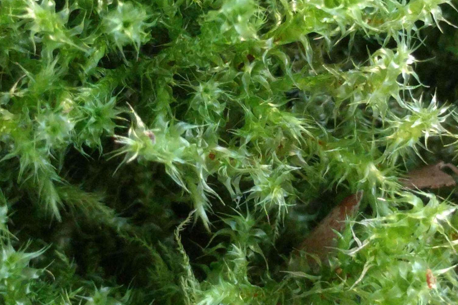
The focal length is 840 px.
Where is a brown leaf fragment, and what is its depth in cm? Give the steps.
Location: (328, 230)
Opposite edges: (305, 258), (361, 191)
Size in the image = √((361 − 305)² + (258 − 191)²) = 87 px
Physical size ≈ 1.0 cm
Depth = focal length × physical size ÷ size in the image = 840 × 1.0 ÷ 87 = 9.7 cm
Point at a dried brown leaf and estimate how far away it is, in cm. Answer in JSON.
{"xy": [434, 177], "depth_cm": 9.9}
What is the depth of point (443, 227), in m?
0.091
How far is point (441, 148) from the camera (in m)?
0.102
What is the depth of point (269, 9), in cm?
9.3
